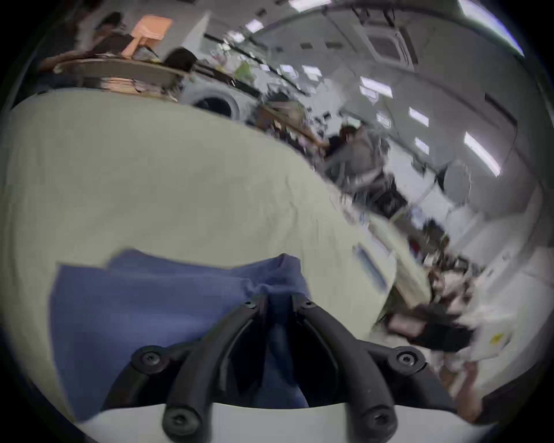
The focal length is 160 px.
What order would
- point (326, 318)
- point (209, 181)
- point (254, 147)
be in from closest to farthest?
point (326, 318), point (209, 181), point (254, 147)

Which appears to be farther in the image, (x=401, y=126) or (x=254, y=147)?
(x=401, y=126)

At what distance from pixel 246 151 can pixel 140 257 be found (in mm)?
479

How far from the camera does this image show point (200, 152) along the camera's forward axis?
1.079ft

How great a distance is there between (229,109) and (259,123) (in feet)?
1.016

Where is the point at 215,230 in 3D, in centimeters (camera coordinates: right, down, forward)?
(-8.0, 1.0, 20.6)

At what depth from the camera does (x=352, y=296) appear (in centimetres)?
26.3

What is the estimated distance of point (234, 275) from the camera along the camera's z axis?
16.5 cm

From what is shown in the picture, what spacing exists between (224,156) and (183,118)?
28.2cm

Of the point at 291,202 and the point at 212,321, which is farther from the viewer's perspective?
the point at 291,202

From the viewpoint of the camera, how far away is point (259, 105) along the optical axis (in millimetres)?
1132

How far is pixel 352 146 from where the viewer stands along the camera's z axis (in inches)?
47.26

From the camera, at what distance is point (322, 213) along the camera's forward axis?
0.469 metres

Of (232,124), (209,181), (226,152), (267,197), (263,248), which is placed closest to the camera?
(263,248)

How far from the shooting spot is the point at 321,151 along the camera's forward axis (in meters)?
1.354

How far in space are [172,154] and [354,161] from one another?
1431 millimetres

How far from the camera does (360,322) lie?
0.225 metres

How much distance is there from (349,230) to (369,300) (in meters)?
0.268

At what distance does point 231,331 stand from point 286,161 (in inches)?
27.76

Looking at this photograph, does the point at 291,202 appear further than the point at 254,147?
No

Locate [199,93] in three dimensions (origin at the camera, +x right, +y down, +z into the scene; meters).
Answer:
(-0.556, -0.915, 0.851)

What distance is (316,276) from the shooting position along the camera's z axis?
25.0 centimetres

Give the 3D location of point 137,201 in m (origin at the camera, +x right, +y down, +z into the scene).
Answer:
(-0.172, -0.026, 0.155)
